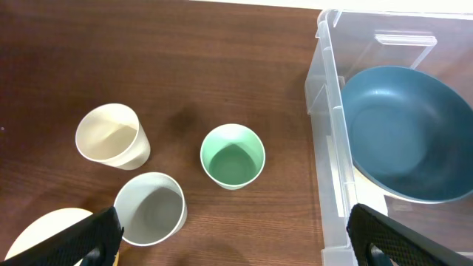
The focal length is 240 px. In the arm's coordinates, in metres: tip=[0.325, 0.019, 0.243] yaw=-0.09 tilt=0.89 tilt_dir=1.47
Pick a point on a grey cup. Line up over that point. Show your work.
Grey cup: pixel (150, 208)
Spot straight below the gripper: (232, 236)
Error right in the image ~ -0.117 m
Error up in the image ~ 0.036 m
Image right, in the arm's axes = (cos(yaw), sin(yaw)) = (cos(-0.09), sin(-0.09)) = (0.996, -0.090)
Image up, in the arm's axes = (-sin(yaw), cos(yaw)) = (0.090, 0.996)
Move = error right * image right + error up * image up = -0.117 * (0.996, -0.090) + 0.036 * (0.090, 0.996) = (-0.113, 0.046) m
New position = tip + move = (0.325, 0.019) + (-0.113, 0.046) = (0.212, 0.065) m
Distance to move = sqrt((-0.113)**2 + 0.046**2) = 0.122 m
Already lined up (within 0.02 m)? 0.122 >= 0.02, so no
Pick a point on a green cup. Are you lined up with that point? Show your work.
Green cup: pixel (232, 156)
Spot straight below the gripper: (232, 236)
Error right in the image ~ -0.002 m
Error up in the image ~ 0.110 m
Image right, in the arm's axes = (cos(yaw), sin(yaw)) = (cos(-0.09), sin(-0.09)) = (0.996, -0.090)
Image up, in the arm's axes = (-sin(yaw), cos(yaw)) = (0.090, 0.996)
Move = error right * image right + error up * image up = -0.002 * (0.996, -0.090) + 0.110 * (0.090, 0.996) = (0.008, 0.110) m
New position = tip + move = (0.325, 0.019) + (0.008, 0.110) = (0.333, 0.129) m
Distance to move = sqrt(0.008**2 + 0.110**2) = 0.110 m
Lined up (within 0.02 m)? 0.110 >= 0.02, so no
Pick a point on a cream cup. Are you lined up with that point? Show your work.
Cream cup: pixel (111, 134)
Spot straight below the gripper: (232, 236)
Error right in the image ~ -0.171 m
Error up in the image ~ 0.128 m
Image right, in the arm's axes = (cos(yaw), sin(yaw)) = (cos(-0.09), sin(-0.09)) = (0.996, -0.090)
Image up, in the arm's axes = (-sin(yaw), cos(yaw)) = (0.090, 0.996)
Move = error right * image right + error up * image up = -0.171 * (0.996, -0.090) + 0.128 * (0.090, 0.996) = (-0.159, 0.143) m
New position = tip + move = (0.325, 0.019) + (-0.159, 0.143) = (0.166, 0.162) m
Distance to move = sqrt((-0.159)**2 + 0.143**2) = 0.214 m
Lined up (within 0.02 m)? 0.214 >= 0.02, so no
